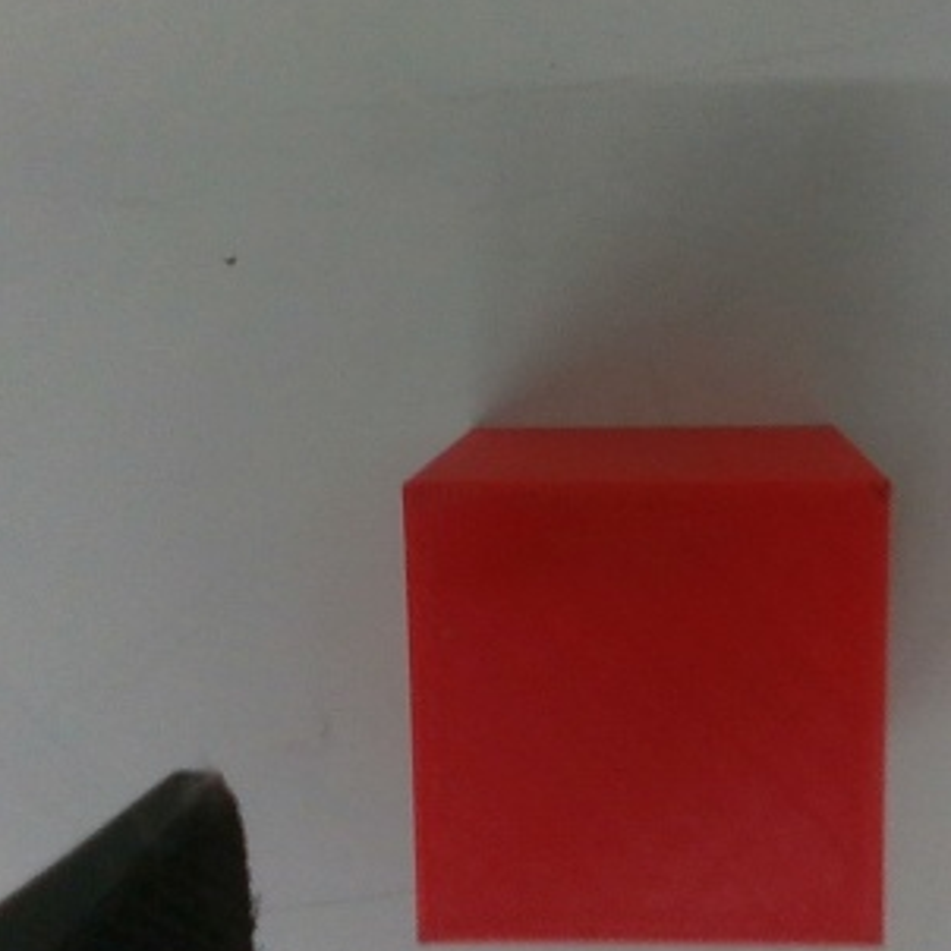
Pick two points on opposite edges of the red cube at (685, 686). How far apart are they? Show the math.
True span ≈ 5.0 cm
Endpoints: (410, 686), (886, 686)
Span in the image = 886 - 410 = 476 px
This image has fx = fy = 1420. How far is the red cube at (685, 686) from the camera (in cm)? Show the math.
Depth = focal length × true span / span in the image = 1420 × 5.0 / 476 = 14.9 cm
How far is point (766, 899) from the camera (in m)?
0.15
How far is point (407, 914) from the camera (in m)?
0.21
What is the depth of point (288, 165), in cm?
18.8
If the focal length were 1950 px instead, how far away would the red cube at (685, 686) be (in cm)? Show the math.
Depth = focal length × true span / span in the image = 1950 × 5.0 / 476 = 20.5 cm
